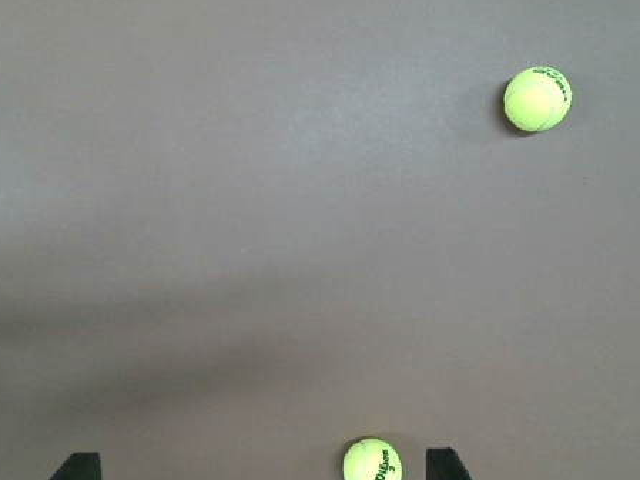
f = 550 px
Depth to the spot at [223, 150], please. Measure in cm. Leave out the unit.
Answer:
62.6
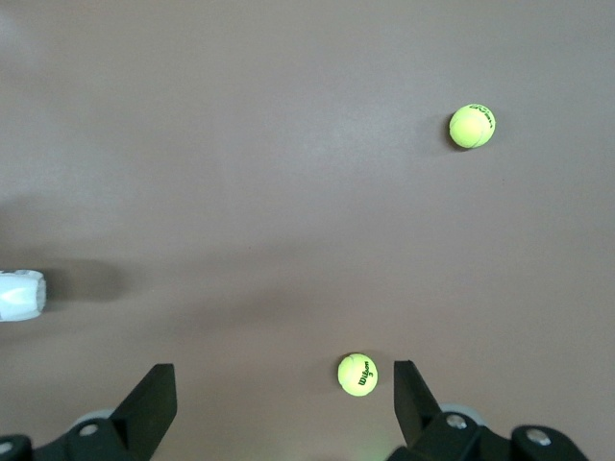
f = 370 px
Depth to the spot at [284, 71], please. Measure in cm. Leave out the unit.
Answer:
60.3
